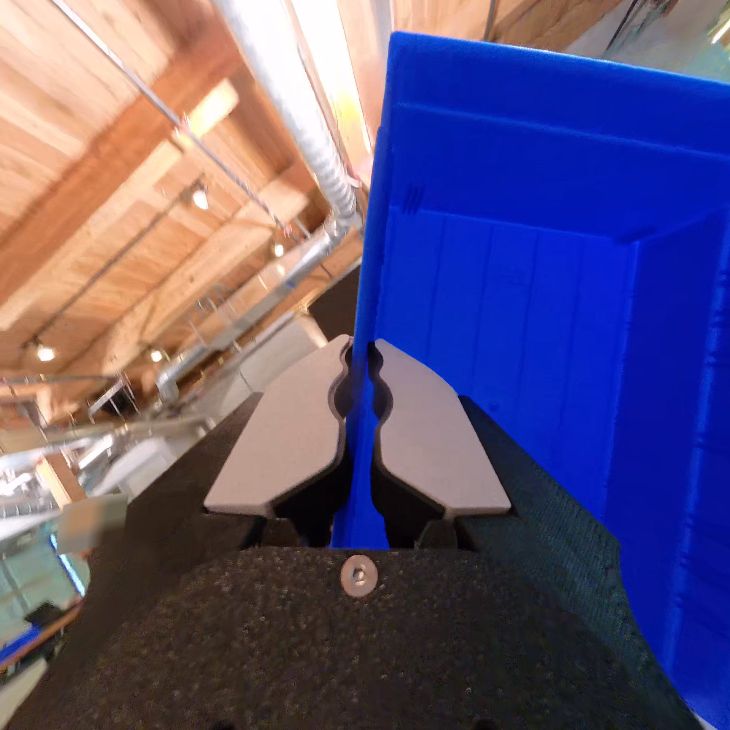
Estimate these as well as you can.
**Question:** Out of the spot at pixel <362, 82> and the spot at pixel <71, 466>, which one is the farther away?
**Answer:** The spot at pixel <71, 466>.

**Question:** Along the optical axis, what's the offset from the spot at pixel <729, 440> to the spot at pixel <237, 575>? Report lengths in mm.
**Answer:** -119mm.

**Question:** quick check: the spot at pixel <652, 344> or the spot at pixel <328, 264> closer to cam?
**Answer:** The spot at pixel <652, 344>.

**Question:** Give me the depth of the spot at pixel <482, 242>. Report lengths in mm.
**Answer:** 222mm.

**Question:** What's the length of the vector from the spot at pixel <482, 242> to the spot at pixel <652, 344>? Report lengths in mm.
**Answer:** 133mm.

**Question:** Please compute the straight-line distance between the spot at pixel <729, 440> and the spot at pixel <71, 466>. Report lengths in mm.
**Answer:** 5470mm.

